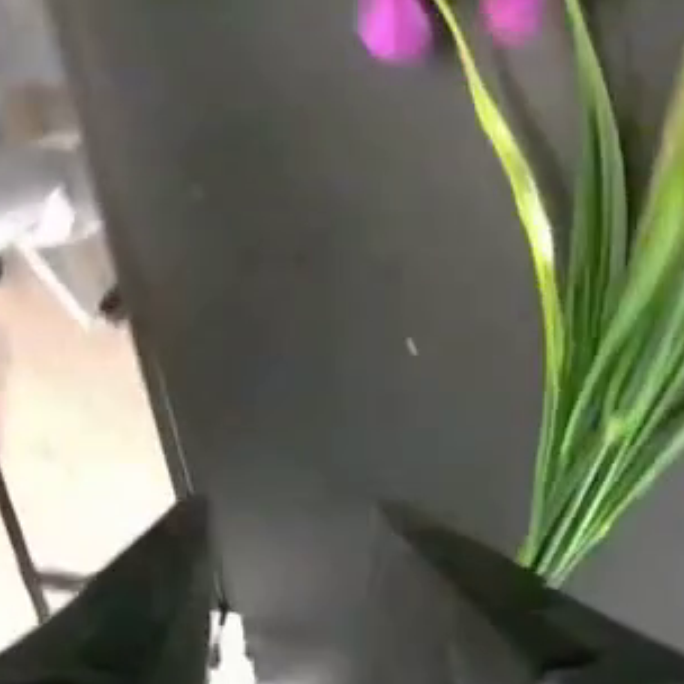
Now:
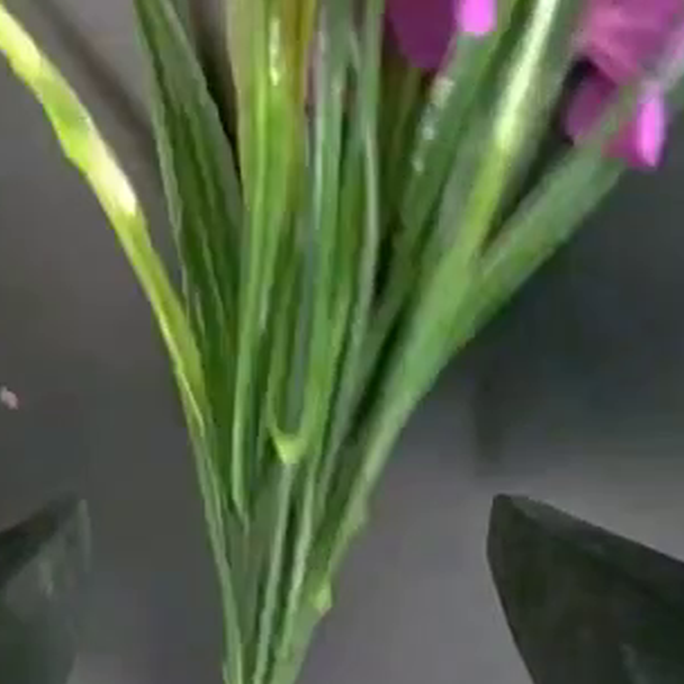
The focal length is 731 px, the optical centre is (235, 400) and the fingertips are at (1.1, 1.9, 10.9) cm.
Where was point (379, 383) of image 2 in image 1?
out of view
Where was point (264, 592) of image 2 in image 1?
[563, 518]
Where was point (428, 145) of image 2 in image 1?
out of view
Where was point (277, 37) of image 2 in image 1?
[683, 192]
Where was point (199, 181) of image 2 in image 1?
[597, 244]
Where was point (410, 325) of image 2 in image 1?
out of view
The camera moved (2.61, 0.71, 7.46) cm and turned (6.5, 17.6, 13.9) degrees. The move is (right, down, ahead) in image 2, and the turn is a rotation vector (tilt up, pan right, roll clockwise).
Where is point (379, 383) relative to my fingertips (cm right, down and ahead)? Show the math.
Match in image 1: out of view, so can't triangulate
Depth ≈ 11.1 cm
Right of the camera = (x - centre x) * depth / focal length = (379 - 235) * 11.1 / 731 = 2.2 cm
Down from the camera = (y - centre y) * depth / focal length = (383 - 400) * 11.1 / 731 = -0.3 cm
From the fingertips = (right, down, depth) - fingertips = (2.2, -0.3, 11.1) - (1.1, 1.9, 10.9) = (1.1, -2.2, 0.2) cm
Would the fingertips close on that exact spot? no
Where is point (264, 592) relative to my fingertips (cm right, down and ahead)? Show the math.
Match in image 1: (563, 518)
Lens distortion: small
Corrected for the turn = (563, 518) rotated by (-6.5, -17.6, -13.9) degrees = (351, 539)
Disparity in x = 351 - 264 = 87 px
Pixels from centre = 351 - 235 = 116 px
Depth = (focal length * move right - pixels from centre * move ahead) / disparity = (731 * 2.61 - 116 * 7.46) / 87 = (1907.91 - 865.36) / 87 = 1042.55 / 87 = 12.0 cm
Right of the camera = (x - centre x) * depth / focal length = (264 - 235) * 12.0 / 731 = 0.5 cm
Down from the camera = (y - centre y) * depth / focal length = (592 - 400) * 12.0 / 731 = 3.2 cm
From the fingertips = (right, down, depth) - fingertips = (0.5, 3.2, 12.0) - (1.1, 1.9, 10.9) = (-0.6, 1.3, 1.1) cm
Would the fingertips close on that exact spot? maybe
